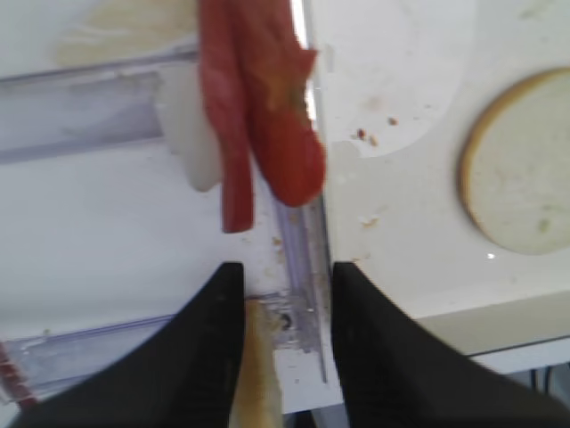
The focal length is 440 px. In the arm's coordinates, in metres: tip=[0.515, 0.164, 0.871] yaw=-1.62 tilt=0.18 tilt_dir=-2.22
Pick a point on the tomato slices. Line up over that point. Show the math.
Tomato slices: pixel (263, 107)
Where the gripper would land: (266, 202)
Error right in the image ≈ -0.001 m
Error up in the image ≈ 0.039 m
Image right, in the arm's axes = (cos(yaw), sin(yaw)) = (cos(-1.62), sin(-1.62)) = (-0.049, -0.999)
Image up, in the arm's axes = (-sin(yaw), cos(yaw)) = (0.999, -0.049)
Move = error right * image right + error up * image up = -0.001 * (-0.049, -0.999) + 0.039 * (0.999, -0.049) = (0.039, -0.001) m
New position = tip + move = (0.515, 0.164) + (0.039, -0.001) = (0.554, 0.163) m
Distance to move = sqrt(0.039^2 + (-0.001)^2) = 0.039 m
Lined up before the move (within 0.02 m)? 0.039 >= 0.02, so no
